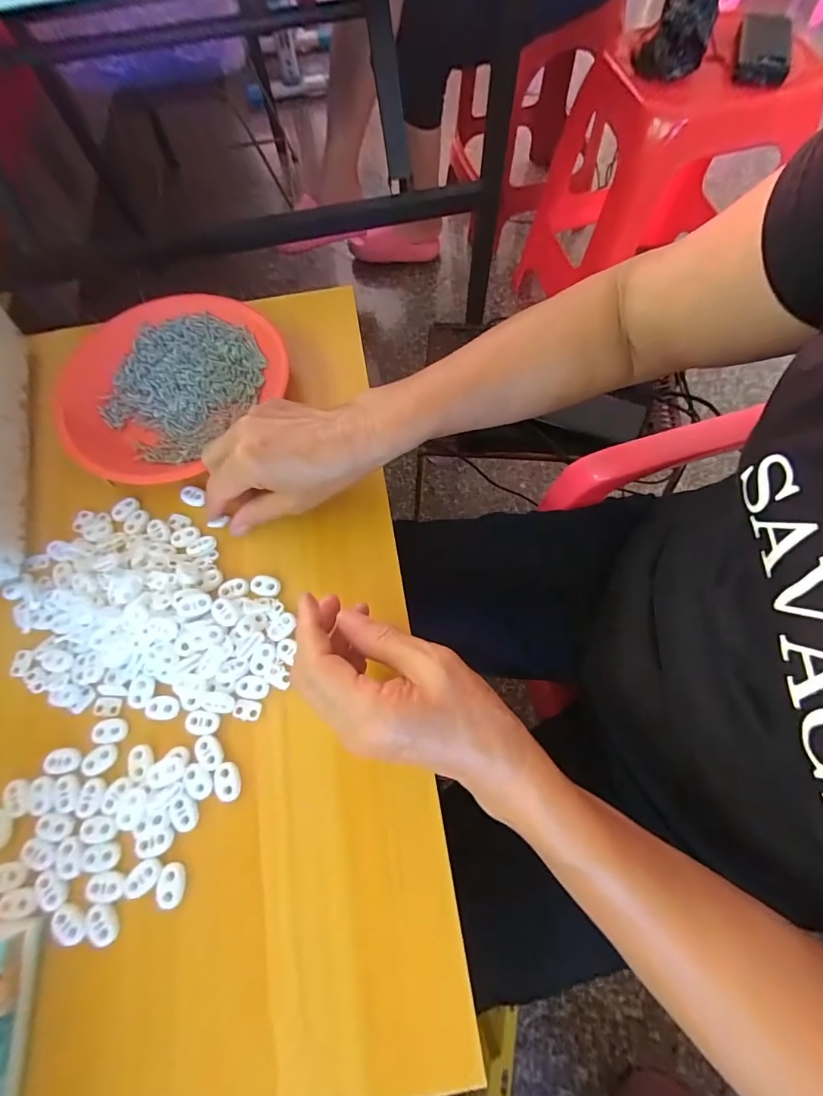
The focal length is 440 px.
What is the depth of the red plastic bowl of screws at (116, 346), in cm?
39.2
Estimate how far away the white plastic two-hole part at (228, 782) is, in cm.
28.2
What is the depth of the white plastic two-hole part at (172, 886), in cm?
26.2
